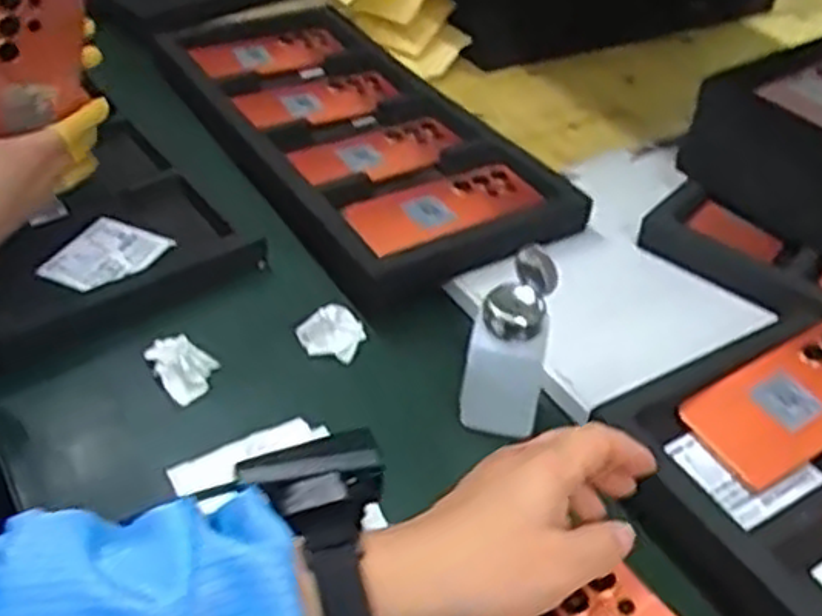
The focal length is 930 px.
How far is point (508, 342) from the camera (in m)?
0.610
